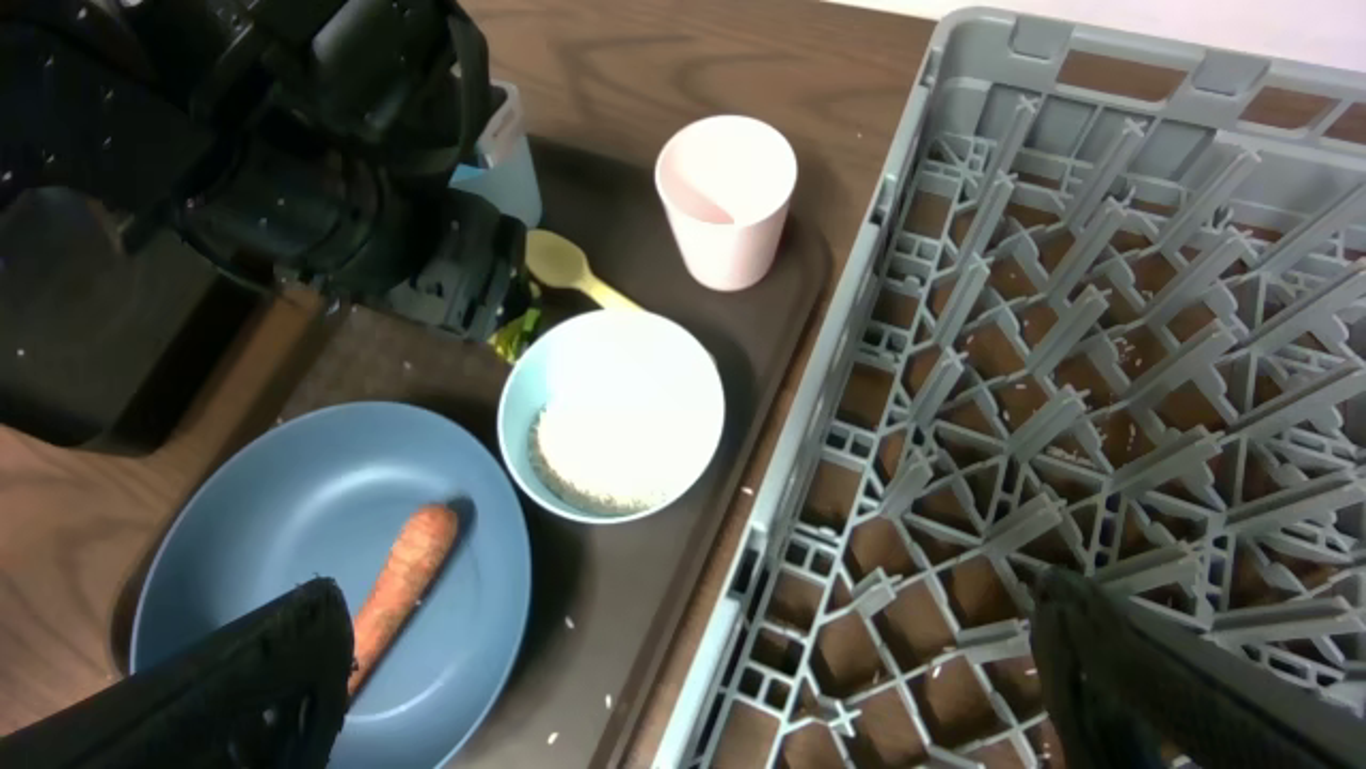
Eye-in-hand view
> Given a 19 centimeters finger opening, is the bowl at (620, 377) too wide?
no
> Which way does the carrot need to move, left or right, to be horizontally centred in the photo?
right
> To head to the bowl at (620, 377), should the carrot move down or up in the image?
up
